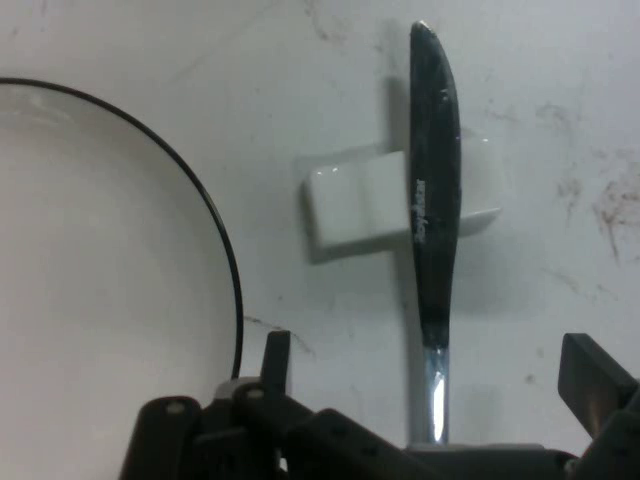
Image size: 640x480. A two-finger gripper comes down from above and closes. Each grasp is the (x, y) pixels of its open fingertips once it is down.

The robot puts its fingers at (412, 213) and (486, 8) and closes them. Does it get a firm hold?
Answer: No

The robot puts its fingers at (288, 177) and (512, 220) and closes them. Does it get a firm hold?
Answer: Yes

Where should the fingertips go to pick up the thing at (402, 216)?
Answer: [[296, 160], [511, 210]]

